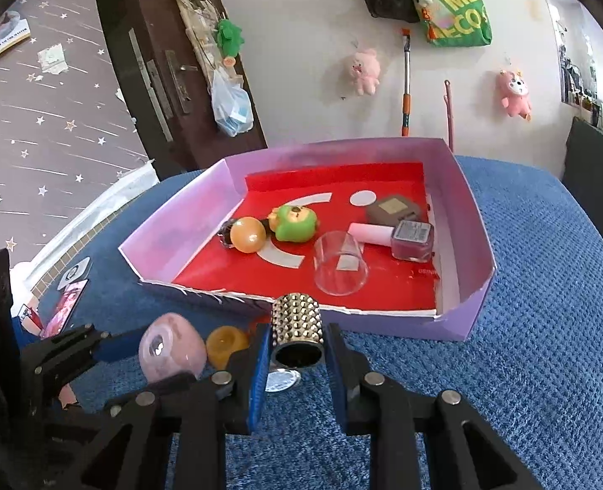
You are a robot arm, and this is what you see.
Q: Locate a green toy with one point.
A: (295, 223)
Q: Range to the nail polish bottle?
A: roughly 7.7 inches
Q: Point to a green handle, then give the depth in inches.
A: I can't answer that: there isn't a green handle in the photo.
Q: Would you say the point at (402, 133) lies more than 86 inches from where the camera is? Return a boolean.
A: false
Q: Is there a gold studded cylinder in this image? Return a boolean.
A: true
